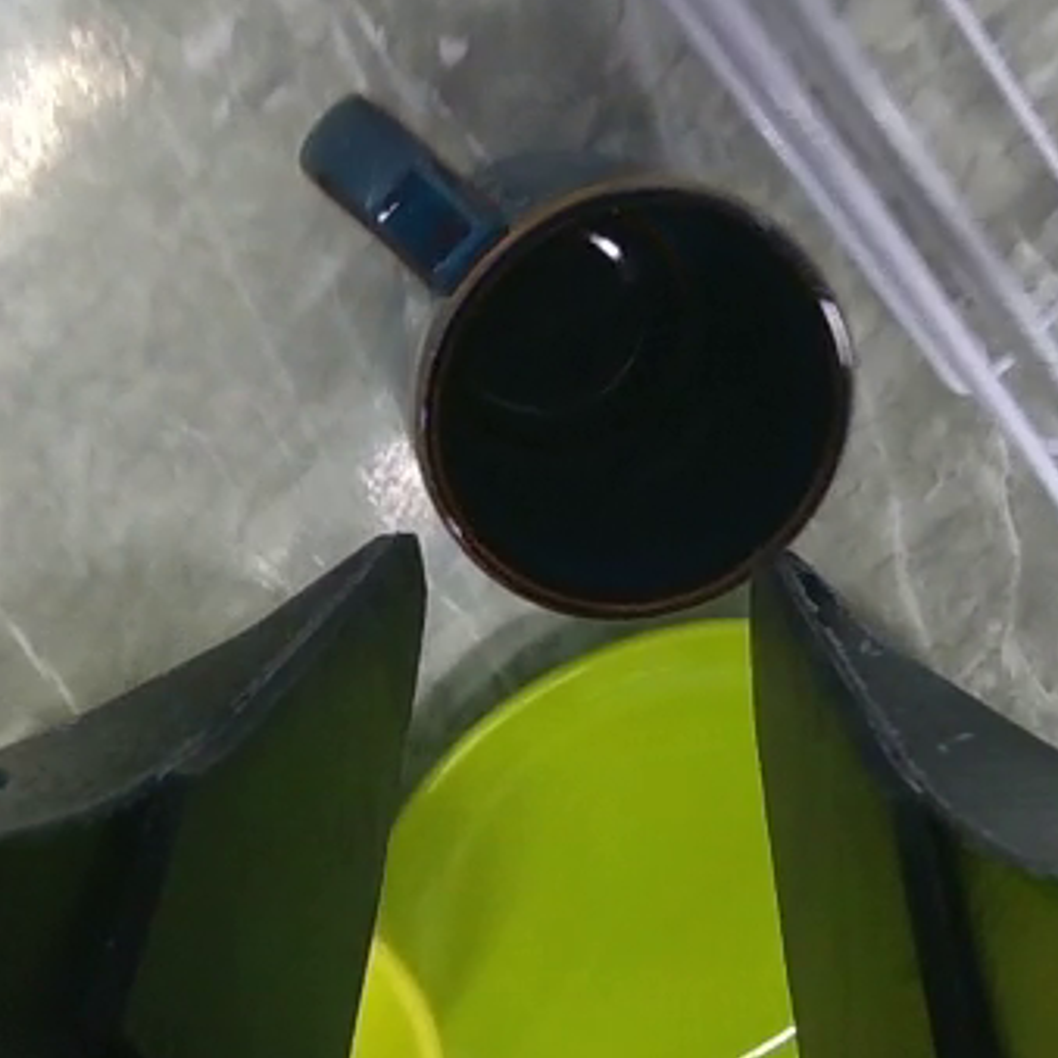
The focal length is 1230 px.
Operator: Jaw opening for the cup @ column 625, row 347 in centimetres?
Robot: 5.6 cm.
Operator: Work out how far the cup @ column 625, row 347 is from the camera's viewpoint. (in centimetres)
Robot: 23.8 cm.
